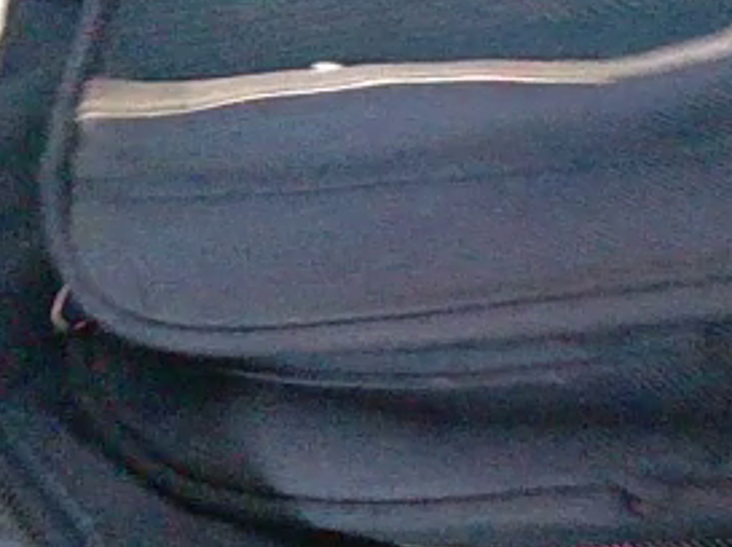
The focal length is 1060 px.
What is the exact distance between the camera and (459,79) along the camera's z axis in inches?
6.92

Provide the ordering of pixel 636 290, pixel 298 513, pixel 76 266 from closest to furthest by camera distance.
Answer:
1. pixel 636 290
2. pixel 298 513
3. pixel 76 266

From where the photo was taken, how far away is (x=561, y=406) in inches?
6.04

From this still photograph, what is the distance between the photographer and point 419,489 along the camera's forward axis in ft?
0.532

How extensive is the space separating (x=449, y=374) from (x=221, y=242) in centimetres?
5.3

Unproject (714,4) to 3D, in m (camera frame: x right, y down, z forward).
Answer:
(0.054, -0.042, 0.159)

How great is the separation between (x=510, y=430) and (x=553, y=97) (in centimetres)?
5.2

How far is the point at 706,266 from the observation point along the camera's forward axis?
138 millimetres

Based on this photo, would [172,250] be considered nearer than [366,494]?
No

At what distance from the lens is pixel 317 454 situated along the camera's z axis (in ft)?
0.570

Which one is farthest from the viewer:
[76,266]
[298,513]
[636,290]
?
[76,266]

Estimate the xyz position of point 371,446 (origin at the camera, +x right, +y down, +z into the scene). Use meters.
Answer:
(0.001, 0.028, 0.169)

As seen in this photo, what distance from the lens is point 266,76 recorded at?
0.206 m

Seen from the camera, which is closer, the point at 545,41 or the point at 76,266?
the point at 545,41

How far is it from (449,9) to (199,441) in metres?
0.088

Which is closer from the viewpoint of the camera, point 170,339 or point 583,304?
point 583,304

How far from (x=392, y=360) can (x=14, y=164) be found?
0.110 meters

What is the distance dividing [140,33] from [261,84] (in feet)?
0.147

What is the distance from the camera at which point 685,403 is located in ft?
0.467

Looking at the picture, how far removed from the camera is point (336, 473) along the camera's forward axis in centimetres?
17.1

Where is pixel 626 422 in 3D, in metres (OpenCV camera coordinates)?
(0.037, 0.021, 0.148)

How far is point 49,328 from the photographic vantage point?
21.4 cm
